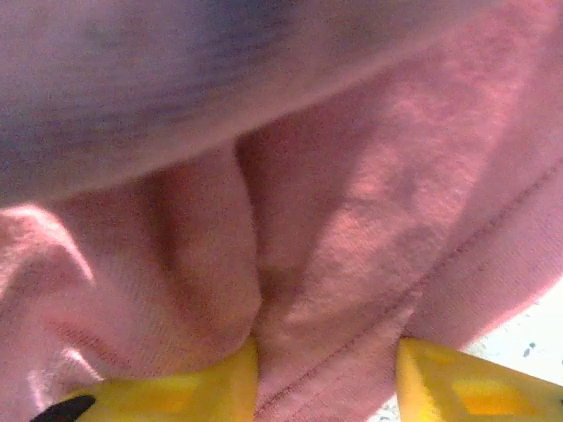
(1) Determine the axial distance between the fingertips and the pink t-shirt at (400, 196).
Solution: 6 millimeters
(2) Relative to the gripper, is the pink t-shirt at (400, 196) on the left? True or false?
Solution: false
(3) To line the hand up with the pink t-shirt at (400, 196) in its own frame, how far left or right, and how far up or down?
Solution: 15 millimeters right and 40 millimeters up
